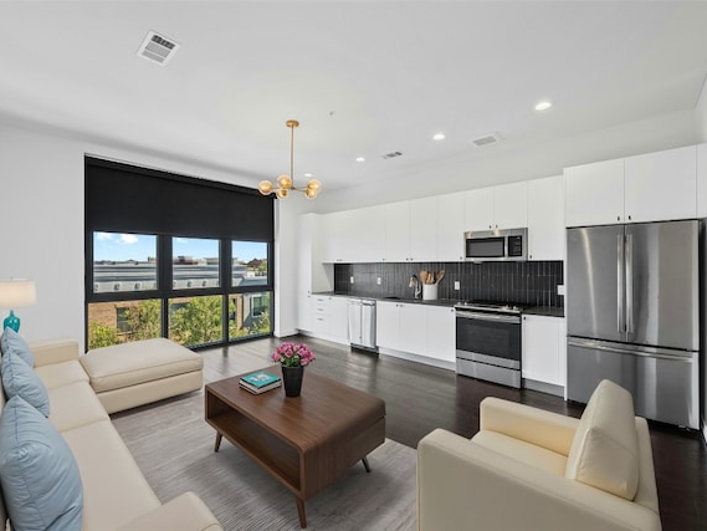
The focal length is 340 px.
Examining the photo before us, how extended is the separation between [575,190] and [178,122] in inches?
165

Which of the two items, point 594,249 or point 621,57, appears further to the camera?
point 594,249

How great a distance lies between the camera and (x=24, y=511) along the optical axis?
1.04 metres

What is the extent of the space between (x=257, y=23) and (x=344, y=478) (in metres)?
2.99

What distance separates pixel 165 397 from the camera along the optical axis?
327 cm

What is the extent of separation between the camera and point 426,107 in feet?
10.7

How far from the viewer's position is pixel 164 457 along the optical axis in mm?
2420

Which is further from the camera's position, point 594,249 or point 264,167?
point 264,167

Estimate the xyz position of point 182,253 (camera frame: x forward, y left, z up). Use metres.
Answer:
(5.00, 2.63, 0.19)

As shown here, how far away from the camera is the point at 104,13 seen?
6.30ft

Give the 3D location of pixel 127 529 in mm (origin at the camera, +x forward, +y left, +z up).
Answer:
(1084, 757, -879)

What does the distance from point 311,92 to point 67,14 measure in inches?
65.3

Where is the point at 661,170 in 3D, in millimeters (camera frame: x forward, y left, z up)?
(3152, -2741, 843)

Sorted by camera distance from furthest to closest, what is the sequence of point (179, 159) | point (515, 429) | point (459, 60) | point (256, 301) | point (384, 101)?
1. point (256, 301)
2. point (179, 159)
3. point (384, 101)
4. point (459, 60)
5. point (515, 429)

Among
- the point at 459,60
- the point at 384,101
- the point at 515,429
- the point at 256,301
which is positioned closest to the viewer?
the point at 515,429

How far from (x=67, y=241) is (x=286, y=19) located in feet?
12.0

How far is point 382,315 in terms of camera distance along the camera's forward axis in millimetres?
5193

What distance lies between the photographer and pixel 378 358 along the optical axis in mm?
5053

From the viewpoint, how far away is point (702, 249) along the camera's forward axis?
3.06m

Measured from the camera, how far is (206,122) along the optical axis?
11.4 feet

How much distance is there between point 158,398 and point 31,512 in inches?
93.8

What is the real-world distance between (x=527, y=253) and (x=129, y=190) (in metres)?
5.18

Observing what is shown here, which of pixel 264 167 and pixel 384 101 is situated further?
pixel 264 167
